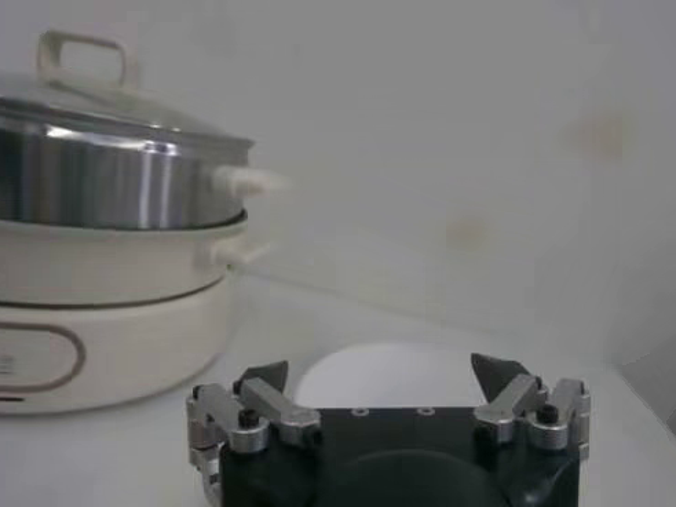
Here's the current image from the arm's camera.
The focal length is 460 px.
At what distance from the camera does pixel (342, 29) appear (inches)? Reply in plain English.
The depth is 25.5 in.

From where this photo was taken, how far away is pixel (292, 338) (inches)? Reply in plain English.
The camera is 21.7 in from pixel (292, 338).

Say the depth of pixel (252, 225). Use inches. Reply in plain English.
Estimated at 28.7 in.

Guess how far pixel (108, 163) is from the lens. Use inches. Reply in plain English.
Estimated at 11.9 in.

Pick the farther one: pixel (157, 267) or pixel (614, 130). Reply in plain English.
That would be pixel (614, 130).

